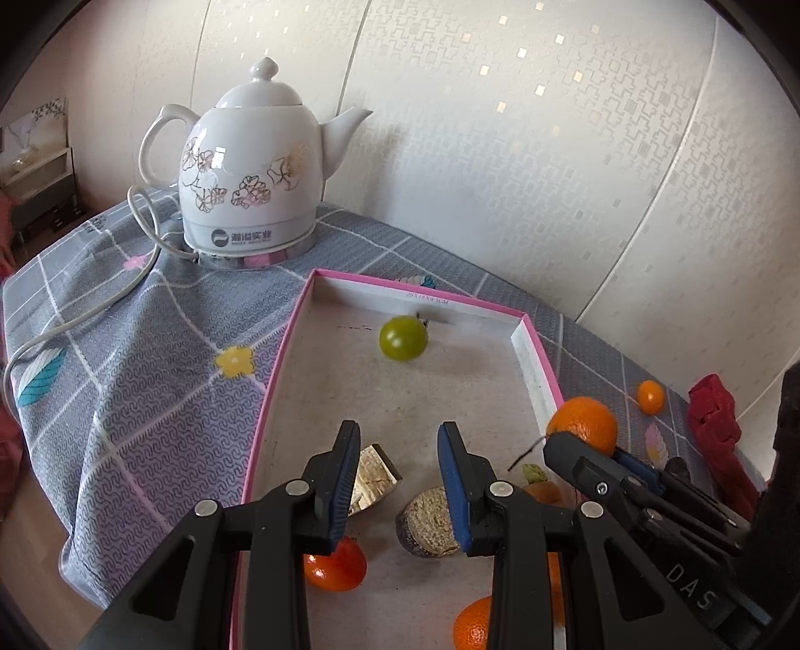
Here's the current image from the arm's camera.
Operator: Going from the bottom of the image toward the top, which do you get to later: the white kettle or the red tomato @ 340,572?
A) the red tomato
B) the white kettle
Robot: B
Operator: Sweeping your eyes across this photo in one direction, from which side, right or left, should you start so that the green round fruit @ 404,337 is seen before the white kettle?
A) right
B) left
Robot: A
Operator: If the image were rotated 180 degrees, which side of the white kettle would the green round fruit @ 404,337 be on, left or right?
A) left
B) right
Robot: A
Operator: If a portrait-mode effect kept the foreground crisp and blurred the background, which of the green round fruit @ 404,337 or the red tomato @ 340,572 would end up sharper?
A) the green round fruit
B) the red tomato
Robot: B
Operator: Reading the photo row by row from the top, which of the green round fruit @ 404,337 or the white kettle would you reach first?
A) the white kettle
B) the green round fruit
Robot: A
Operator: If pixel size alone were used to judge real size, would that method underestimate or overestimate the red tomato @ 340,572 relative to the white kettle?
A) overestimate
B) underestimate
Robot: A
